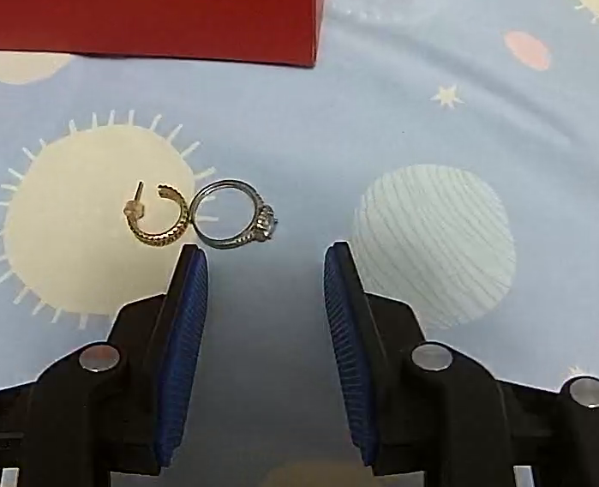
[INFO] lens-to-point column 37, row 186 distance: 0.148 metres
[INFO] depth at point column 13, row 433: 0.070 metres
[INFO] depth of point column 389, row 22: 0.172 metres
[INFO] range point column 13, row 433 to point column 389, row 22: 0.166 metres
